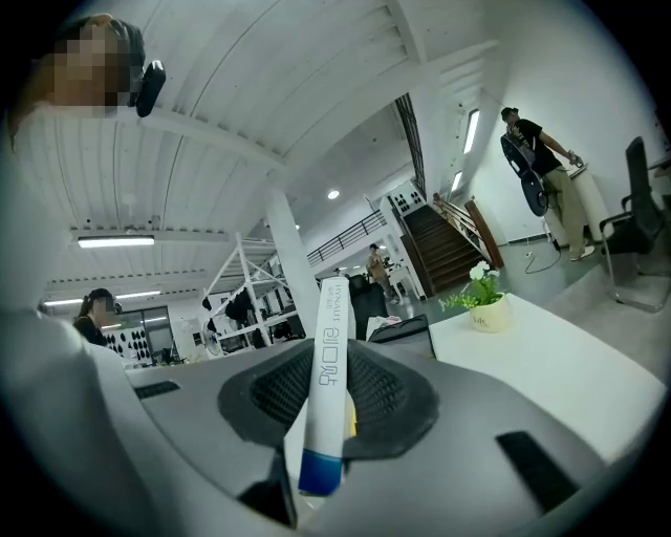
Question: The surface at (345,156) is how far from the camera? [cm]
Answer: roughly 536 centimeters

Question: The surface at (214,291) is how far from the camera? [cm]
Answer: roughly 247 centimeters

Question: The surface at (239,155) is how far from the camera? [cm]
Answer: roughly 153 centimeters

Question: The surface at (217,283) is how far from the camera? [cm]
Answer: roughly 221 centimeters

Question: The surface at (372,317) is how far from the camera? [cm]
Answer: roughly 132 centimeters

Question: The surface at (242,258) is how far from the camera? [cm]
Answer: roughly 151 centimeters

